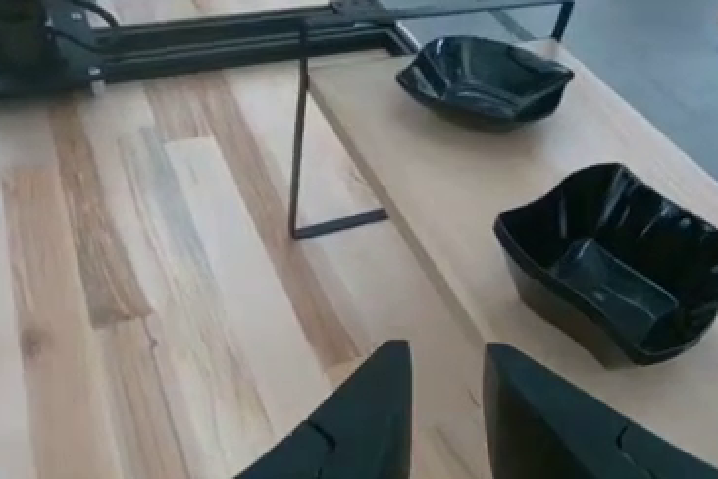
Input: In the image from the wrist camera, what shift lines the gripper up on the round plate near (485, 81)?
Output: right: 4.8cm / up: 1.9cm
Input: What's the forward offset of the round plate from the fingertips along the tool axis?
Output: 30.1cm
